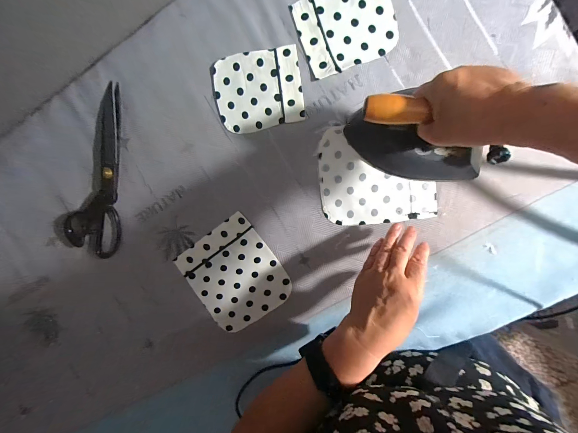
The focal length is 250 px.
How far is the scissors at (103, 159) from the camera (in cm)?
44.2
